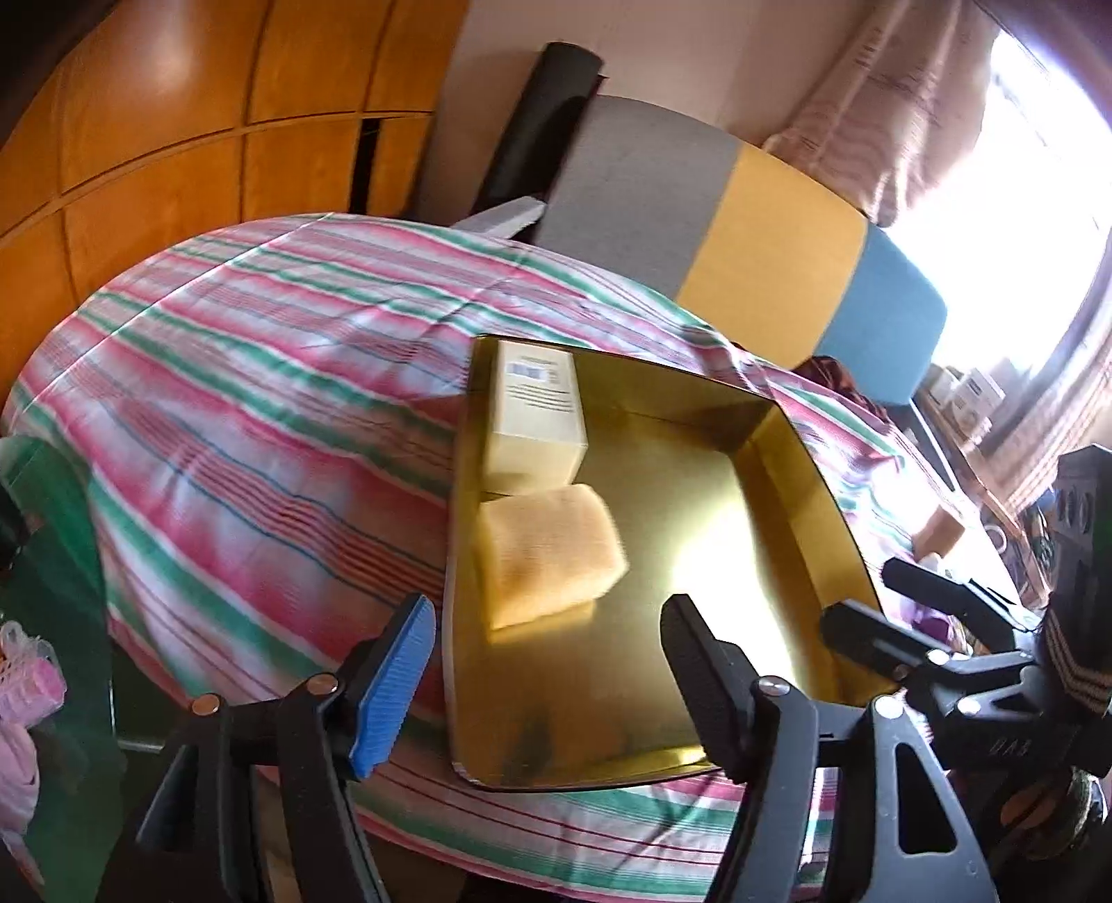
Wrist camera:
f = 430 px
is the folded yellow cloth seen at 550,556 over 0.04m wide
Write 1 for yes and 0 for no. 1
How far would I have to move to get from the cream box seen at 536,424 to the shallow gold tray seen at 786,487 in a straight line? about 0.227m
